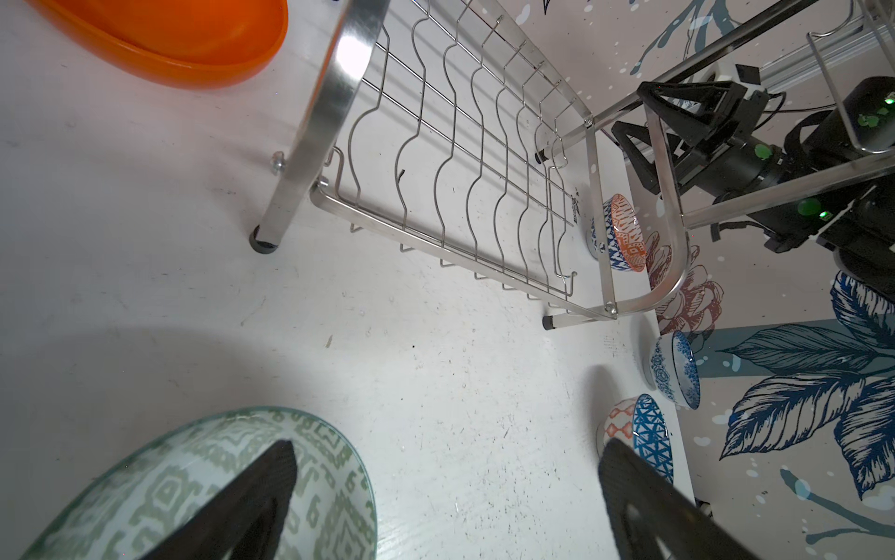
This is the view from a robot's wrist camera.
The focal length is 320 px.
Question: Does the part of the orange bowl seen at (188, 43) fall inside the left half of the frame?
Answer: yes

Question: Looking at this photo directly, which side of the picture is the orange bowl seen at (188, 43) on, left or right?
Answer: left

